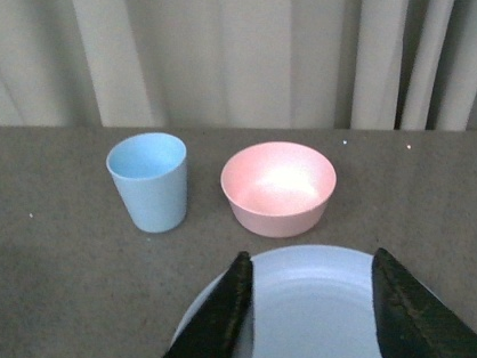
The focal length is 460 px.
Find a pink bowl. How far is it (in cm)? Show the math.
Position in the image: (277, 184)
Edges: (223, 189), (333, 189)
Apparent span = 333 − 223 = 110 px
Physical span ≈ 11.6 cm
Distance = focal length × physical span / apparent span = 460 × 11.6 / 110 = 48.5 cm
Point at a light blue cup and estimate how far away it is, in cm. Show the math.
Position in the image: (148, 163)
Edges: (146, 133), (146, 232)
Apparent span = 232 − 133 = 99 px
Physical span ≈ 10.3 cm
Distance = focal length × physical span / apparent span = 460 × 10.3 / 99 = 47.9 cm
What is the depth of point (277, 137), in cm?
63.4
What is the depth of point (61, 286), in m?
0.43
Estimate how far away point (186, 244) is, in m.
0.47
